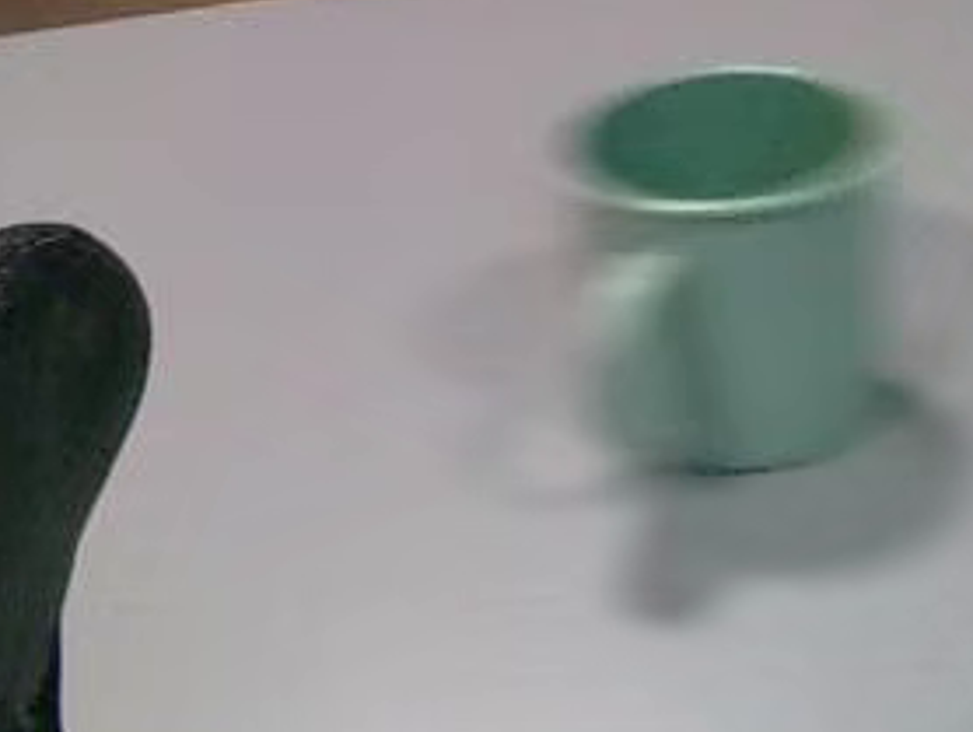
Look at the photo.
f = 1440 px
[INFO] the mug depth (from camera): 35.1 centimeters
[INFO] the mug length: 10.6 centimeters
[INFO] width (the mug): 7.3 centimeters
